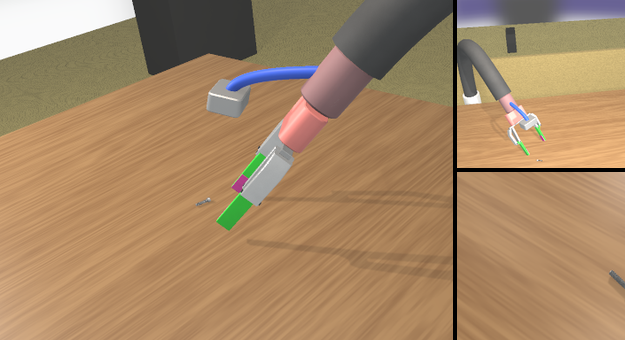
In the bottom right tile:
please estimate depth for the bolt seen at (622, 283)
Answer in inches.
5.5 inches

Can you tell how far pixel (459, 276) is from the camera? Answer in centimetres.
18.9 centimetres

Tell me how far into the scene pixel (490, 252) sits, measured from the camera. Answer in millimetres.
191 millimetres

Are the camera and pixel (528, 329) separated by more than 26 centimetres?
nope

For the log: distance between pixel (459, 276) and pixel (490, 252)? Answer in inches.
1.2 inches

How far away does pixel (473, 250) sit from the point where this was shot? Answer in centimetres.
19.8 centimetres

